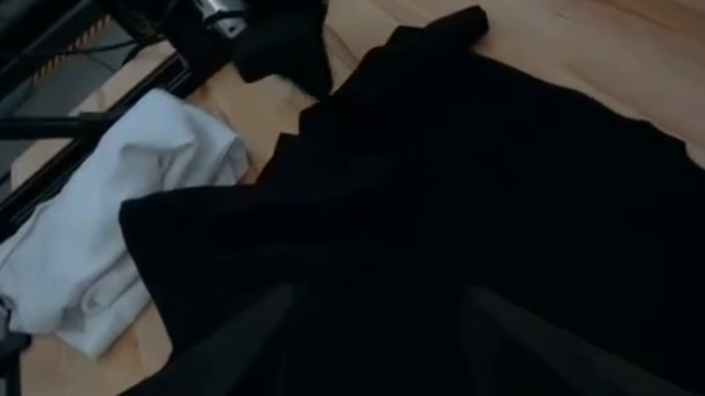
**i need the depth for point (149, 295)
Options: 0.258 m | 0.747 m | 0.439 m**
0.439 m

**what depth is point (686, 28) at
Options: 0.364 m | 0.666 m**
0.364 m

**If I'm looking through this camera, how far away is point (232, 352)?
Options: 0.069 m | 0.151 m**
0.069 m

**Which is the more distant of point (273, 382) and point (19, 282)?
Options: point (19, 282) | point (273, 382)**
point (19, 282)

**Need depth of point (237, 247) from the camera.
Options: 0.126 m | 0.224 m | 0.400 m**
0.400 m

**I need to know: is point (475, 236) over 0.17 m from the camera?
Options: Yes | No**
Yes

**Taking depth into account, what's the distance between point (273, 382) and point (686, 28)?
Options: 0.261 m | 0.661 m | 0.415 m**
0.415 m

